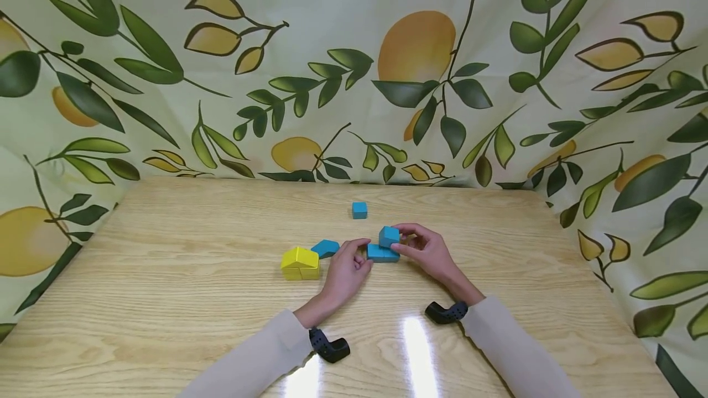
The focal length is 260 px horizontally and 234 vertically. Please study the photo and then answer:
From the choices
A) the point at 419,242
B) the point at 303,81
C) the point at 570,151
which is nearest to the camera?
the point at 303,81

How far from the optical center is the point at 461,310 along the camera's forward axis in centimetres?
40.8

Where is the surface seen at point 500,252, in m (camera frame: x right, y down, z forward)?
(0.305, 0.122, 0.528)

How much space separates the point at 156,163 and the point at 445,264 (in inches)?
26.35

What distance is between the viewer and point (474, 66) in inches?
15.62

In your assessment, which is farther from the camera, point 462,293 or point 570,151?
point 570,151

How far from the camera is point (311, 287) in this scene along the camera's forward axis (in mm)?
463

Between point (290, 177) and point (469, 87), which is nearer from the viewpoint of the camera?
point (469, 87)

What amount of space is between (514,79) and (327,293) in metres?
0.486

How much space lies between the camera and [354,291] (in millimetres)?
422

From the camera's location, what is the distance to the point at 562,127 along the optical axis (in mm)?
476

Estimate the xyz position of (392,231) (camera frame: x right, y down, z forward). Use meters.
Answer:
(0.075, 0.066, 0.474)

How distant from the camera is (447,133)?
0.504 metres

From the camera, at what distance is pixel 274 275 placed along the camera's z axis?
0.474m

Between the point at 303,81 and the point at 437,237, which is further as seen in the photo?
the point at 437,237

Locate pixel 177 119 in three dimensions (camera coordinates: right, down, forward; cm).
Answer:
(-32.5, -16.6, 47.5)

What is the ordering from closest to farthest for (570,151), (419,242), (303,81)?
(303,81) < (419,242) < (570,151)

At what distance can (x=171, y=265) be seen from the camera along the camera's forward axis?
1.540 ft

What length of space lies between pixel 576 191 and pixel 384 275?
18.81 inches

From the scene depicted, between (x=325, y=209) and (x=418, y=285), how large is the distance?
26.3cm

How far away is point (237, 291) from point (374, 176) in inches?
15.40

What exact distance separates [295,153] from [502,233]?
49.1 cm

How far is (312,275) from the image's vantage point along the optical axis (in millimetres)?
463
